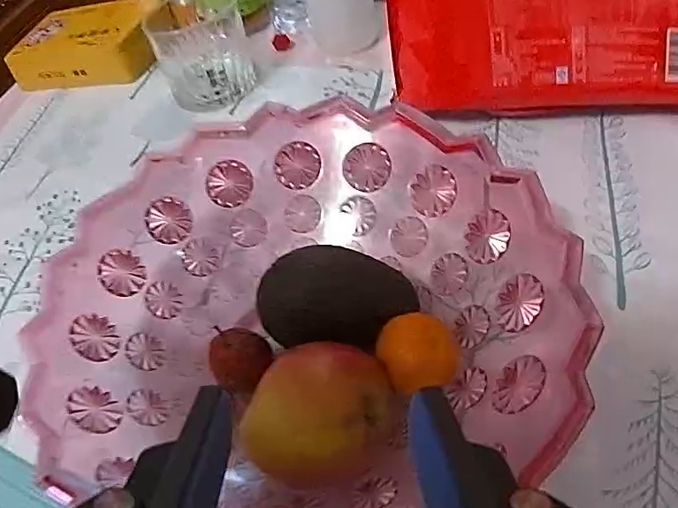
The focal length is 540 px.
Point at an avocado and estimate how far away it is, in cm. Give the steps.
Pixel: (319, 291)
Endpoints: (257, 294), (418, 301)
Size in the image = √((418 - 257)² + (301 - 294)²) = 161 px
Real size ≈ 8.1 cm
Depth = focal length × real size / size in the image = 540 × 8.1 / 161 = 27.2 cm
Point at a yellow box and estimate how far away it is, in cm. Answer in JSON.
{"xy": [98, 43], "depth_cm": 47.7}
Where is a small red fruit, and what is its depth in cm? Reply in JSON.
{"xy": [240, 354], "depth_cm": 27.0}
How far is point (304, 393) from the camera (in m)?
0.212
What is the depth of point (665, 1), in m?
0.297
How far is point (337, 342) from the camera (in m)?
0.257
